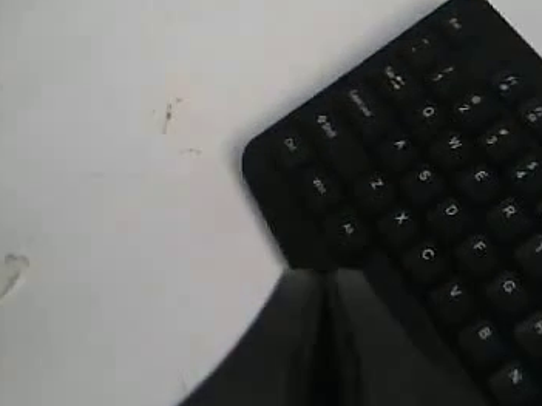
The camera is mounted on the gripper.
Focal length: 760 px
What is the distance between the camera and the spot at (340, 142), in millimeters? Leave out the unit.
337

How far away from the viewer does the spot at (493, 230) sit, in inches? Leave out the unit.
12.1

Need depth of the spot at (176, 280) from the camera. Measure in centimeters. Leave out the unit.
35.9

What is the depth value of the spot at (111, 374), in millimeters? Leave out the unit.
354

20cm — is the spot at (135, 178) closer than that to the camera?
no

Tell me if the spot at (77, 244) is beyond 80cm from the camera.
no

